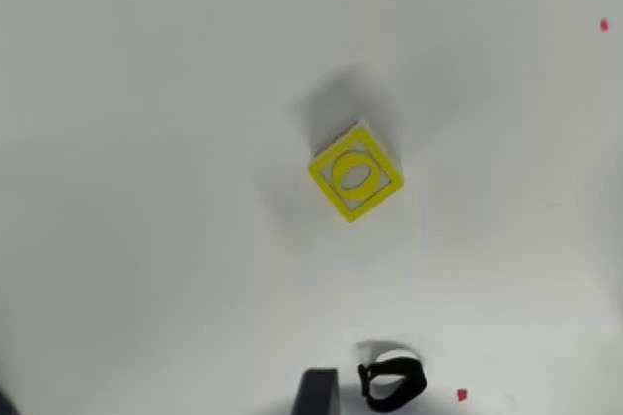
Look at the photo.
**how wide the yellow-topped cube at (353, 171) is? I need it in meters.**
0.030 meters

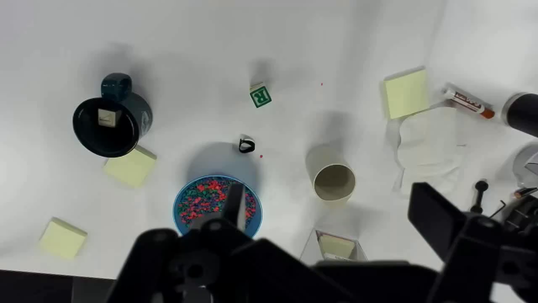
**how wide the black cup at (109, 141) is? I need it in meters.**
0.127 meters

